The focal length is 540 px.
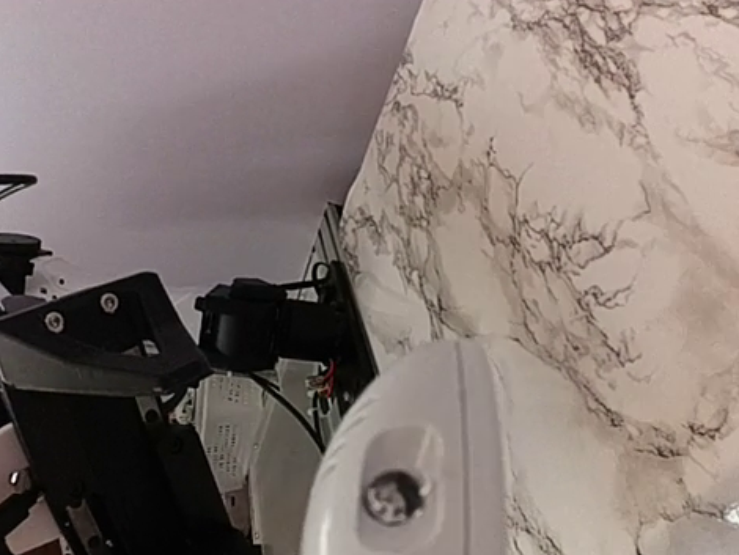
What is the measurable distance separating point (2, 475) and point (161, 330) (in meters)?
0.095

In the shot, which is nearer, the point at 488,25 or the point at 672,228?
the point at 672,228

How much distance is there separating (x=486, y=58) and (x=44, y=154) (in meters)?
0.540

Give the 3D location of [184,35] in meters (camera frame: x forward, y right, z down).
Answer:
(0.551, -0.208, -0.277)

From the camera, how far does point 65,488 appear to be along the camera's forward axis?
163 mm

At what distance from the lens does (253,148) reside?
2.146 feet

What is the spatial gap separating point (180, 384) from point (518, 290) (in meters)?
0.225

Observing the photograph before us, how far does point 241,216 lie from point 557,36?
0.505 meters

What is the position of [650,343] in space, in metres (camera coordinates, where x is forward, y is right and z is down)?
(0.208, 0.119, 0.027)

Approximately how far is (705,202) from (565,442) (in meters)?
0.131

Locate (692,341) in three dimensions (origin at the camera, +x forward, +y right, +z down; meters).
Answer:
(0.187, 0.127, 0.024)

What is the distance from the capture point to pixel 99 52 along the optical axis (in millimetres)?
537

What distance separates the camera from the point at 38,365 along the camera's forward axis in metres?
0.136

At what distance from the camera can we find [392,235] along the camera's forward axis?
0.496 metres

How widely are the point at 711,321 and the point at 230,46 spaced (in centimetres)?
56.3

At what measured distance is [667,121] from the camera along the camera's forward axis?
0.700 ft

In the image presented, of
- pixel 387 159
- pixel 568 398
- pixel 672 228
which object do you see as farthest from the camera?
pixel 387 159

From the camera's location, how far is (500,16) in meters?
0.367

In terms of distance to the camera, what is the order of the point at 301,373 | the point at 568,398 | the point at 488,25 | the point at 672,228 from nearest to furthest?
the point at 672,228 < the point at 568,398 < the point at 488,25 < the point at 301,373

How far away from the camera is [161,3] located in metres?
0.524

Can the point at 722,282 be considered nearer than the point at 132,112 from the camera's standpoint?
Yes

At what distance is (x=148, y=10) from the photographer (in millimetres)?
525
